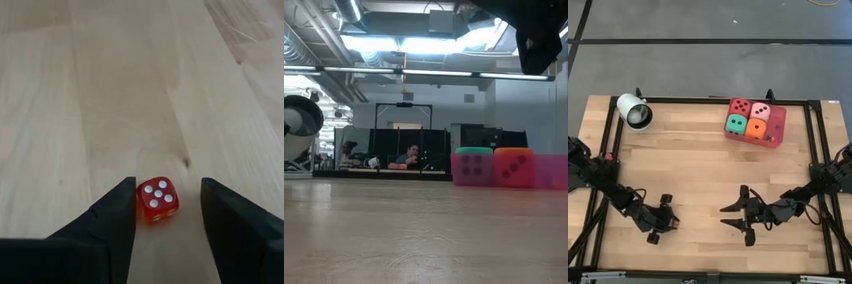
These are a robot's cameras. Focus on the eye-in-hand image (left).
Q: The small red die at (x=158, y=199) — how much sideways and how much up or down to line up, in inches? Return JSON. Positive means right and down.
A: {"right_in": -0.1, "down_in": 0.3}
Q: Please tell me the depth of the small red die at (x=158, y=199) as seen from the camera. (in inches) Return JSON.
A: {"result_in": 4.5}
